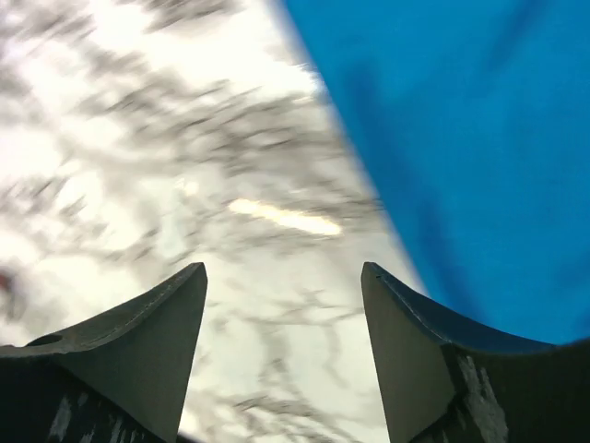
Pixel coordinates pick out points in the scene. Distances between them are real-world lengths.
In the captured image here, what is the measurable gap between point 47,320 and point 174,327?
1.179 ft

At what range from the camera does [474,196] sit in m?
0.21

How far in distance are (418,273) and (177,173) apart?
0.624 feet

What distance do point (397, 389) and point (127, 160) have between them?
270mm

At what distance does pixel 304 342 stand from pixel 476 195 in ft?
0.54

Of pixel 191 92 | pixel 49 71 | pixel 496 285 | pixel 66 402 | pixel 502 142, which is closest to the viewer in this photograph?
pixel 66 402

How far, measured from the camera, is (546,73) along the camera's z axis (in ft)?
0.61

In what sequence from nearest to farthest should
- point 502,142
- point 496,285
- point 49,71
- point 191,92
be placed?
point 502,142 < point 496,285 < point 191,92 < point 49,71

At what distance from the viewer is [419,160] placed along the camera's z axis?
0.22 metres

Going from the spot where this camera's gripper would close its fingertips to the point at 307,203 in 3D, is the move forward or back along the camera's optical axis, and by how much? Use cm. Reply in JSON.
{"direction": "forward", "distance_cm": 10.2}

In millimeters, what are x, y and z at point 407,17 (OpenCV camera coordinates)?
(61, -115, 201)

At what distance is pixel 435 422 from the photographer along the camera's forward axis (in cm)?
7.1

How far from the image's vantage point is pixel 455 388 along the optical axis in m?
0.06

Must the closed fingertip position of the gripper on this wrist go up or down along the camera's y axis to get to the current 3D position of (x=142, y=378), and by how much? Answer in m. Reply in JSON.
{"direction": "down", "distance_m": 0.018}

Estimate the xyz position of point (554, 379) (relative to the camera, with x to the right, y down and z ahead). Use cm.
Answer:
(3.0, 1.8, 4.2)

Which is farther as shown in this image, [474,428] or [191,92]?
[191,92]

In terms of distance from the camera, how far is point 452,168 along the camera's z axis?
0.21 metres

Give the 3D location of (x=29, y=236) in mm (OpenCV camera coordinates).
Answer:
(-265, 13, 353)

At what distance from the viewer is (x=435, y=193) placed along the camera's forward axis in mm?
220

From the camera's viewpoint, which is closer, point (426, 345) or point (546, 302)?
point (426, 345)

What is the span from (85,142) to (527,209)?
1.079 ft

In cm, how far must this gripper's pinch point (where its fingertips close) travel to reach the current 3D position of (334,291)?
12.2

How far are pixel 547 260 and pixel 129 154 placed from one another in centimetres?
30.2

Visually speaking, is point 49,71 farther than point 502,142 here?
Yes

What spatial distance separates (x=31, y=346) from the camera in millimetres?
71

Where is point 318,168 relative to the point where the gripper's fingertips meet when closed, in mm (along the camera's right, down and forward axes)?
(20, -56, 93)

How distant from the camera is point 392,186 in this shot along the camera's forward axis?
22.6cm
